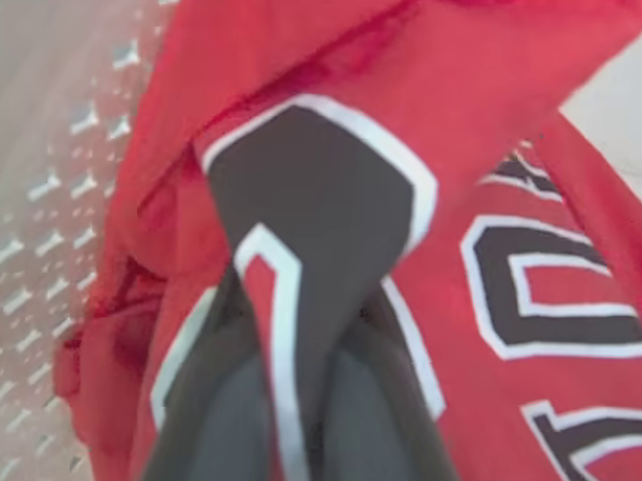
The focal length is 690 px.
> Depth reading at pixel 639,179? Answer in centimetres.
~20.2 centimetres
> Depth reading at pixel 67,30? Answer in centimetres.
~10.2 centimetres
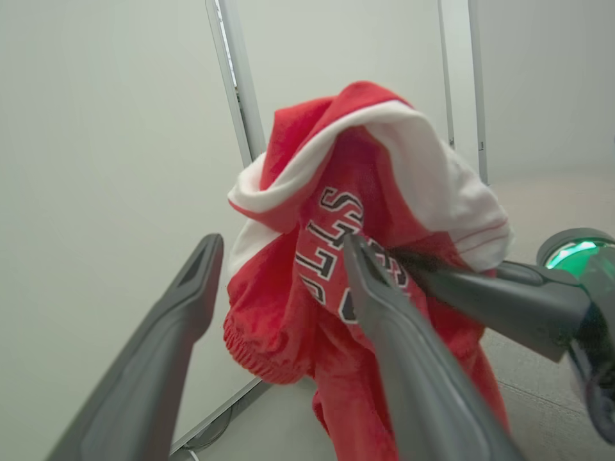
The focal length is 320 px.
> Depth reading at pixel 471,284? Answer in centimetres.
~12.9 centimetres
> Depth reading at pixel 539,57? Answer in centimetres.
~100.8 centimetres
